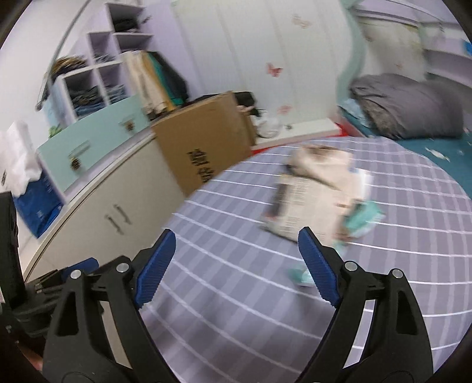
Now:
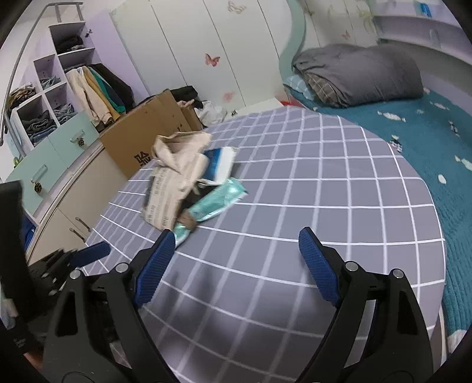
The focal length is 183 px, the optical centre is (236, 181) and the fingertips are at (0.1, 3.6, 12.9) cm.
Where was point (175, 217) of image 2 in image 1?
[335, 233]
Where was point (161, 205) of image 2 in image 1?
[311, 219]
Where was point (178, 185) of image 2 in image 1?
[337, 200]
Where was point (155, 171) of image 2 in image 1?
[284, 178]
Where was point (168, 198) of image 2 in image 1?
[321, 212]
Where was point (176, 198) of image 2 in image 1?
[335, 213]
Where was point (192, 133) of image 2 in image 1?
[326, 148]
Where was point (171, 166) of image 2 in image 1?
[320, 179]
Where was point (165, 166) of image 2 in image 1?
[307, 176]
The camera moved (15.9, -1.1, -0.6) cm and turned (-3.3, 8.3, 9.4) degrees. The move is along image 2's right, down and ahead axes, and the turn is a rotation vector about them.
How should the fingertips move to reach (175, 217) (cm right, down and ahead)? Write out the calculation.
In image 1: (335, 233)
Lens distortion: too large to triangulate
Depth ≈ 19.7 cm
Right of the camera ≈ -7.1 cm
Down from the camera ≈ 4.1 cm
Offset = (right, down, depth) − fingertips = (-7.1, 4.1, 19.7) − (0.1, 3.6, 12.9) = (-7.2, 0.5, 6.8) cm
Between the fingers? no
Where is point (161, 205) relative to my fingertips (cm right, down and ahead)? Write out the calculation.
In image 1: (311, 219)
Lens distortion: too large to triangulate
Depth ≈ 21.8 cm
Right of the camera ≈ -9.6 cm
Down from the camera ≈ 3.1 cm
Offset = (right, down, depth) − fingertips = (-9.6, 3.1, 21.8) − (0.1, 3.6, 12.9) = (-9.7, -0.5, 8.9) cm
Between the fingers? no
